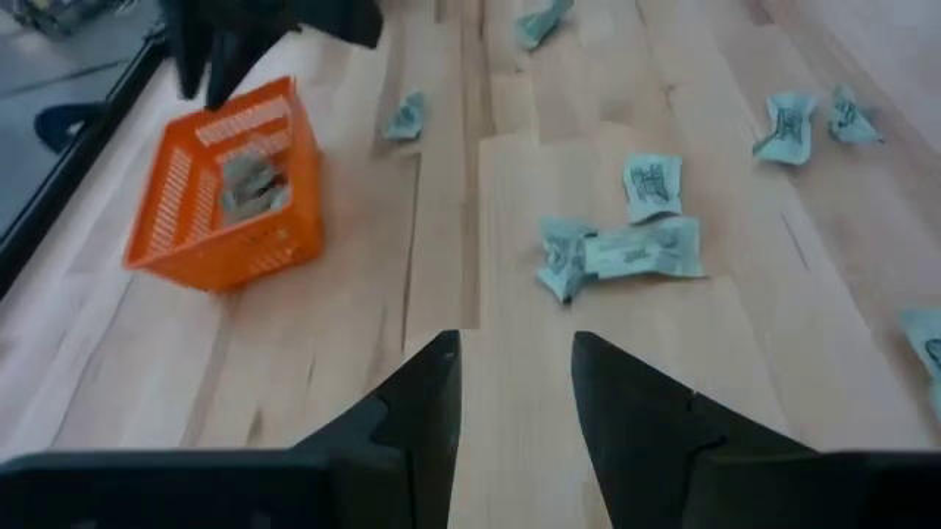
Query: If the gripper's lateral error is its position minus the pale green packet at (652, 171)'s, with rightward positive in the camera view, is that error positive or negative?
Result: Negative.
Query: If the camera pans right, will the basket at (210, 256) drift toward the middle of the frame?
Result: No.
